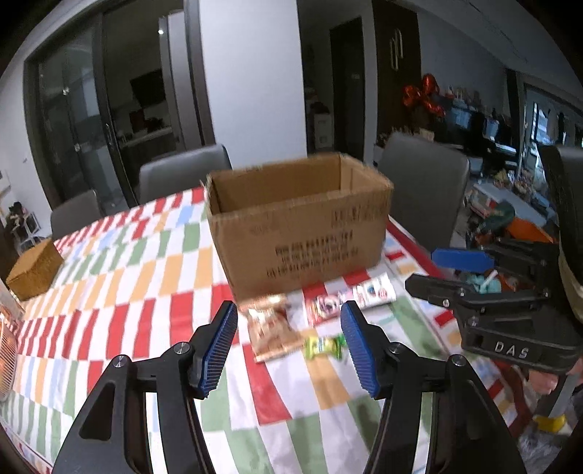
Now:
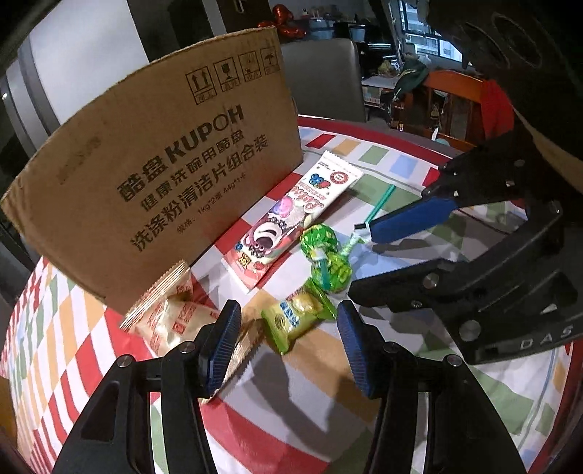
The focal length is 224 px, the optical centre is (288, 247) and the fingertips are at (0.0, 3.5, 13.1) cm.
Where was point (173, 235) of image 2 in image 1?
[287, 278]
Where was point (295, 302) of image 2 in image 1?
[325, 341]
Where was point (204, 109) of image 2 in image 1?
[333, 229]
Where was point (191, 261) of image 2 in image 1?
[285, 292]
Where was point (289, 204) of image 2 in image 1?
[351, 294]
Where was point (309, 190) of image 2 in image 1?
[364, 293]
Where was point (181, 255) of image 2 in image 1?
[283, 287]
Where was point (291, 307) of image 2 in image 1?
[322, 342]
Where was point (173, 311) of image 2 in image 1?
[273, 316]
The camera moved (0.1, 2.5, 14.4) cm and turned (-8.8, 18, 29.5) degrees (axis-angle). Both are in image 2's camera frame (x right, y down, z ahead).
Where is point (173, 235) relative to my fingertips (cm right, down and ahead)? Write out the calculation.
Match in image 1: (287, 278)
Lens distortion: too large to triangulate
Depth ≈ 14.9 cm
Right of the camera ≈ -8.4 cm
Down from the camera ≈ -0.9 cm
From the fingertips = (right, down, depth) - fingertips = (-8.4, -0.9, 14.9) - (0.0, 3.5, 13.1) = (-8.4, -4.4, 1.8) cm
Between the fingers? no
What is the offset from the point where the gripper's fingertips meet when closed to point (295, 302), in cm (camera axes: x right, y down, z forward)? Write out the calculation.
Match in image 1: (325, 341)
Lens distortion: too large to triangulate
Depth ≈ 12.8 cm
Right of the camera = (x - centre x) · depth / focal length = (295 - 288) · 12.8 / 224 = 0.4 cm
Down from the camera = (y - centre y) · depth / focal length = (302 - 247) · 12.8 / 224 = 3.1 cm
From the fingertips = (right, down, depth) - fingertips = (0.4, 3.1, 12.8) - (0.0, 3.5, 13.1) = (0.4, -0.4, -0.3) cm
Between the fingers? yes
